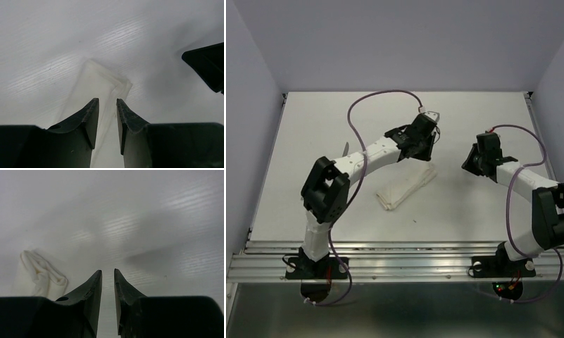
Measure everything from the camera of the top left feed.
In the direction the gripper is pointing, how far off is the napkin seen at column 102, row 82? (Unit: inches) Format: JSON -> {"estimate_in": 3.3}
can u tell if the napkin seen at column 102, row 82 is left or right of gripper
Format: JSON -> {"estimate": "left"}
